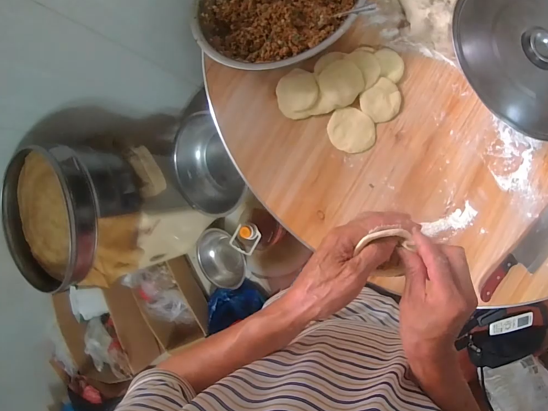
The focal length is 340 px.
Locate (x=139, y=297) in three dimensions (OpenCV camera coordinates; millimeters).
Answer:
(-679, 435, 1531)

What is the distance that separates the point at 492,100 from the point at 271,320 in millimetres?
520

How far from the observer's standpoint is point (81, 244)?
29.13 inches

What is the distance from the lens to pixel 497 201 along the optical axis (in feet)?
1.872

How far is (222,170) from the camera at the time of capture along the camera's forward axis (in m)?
1.280

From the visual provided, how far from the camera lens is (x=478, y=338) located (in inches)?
33.27

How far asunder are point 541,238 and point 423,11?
53.3 cm

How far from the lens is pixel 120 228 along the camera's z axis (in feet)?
2.847

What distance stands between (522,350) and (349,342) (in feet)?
2.819

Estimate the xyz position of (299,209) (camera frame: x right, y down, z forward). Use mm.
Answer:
(53, 8, 708)

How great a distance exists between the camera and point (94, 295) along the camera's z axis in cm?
136.4

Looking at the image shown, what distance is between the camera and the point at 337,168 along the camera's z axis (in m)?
0.673

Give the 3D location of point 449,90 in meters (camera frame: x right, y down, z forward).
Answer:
(0.344, -0.237, 0.591)

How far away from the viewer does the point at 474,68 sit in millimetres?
494

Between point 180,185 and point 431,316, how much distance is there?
3.327 feet

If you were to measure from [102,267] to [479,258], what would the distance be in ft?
3.006

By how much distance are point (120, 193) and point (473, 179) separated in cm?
88.0

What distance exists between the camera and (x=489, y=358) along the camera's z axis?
0.817 meters
